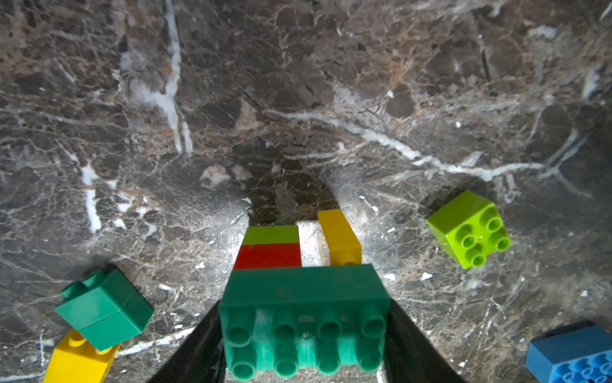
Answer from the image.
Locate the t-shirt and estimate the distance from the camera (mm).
I don't see the t-shirt anywhere in the frame.

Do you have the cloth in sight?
nope

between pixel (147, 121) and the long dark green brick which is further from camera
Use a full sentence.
Of pixel (147, 121) and the long dark green brick, the one sitting further away is pixel (147, 121).

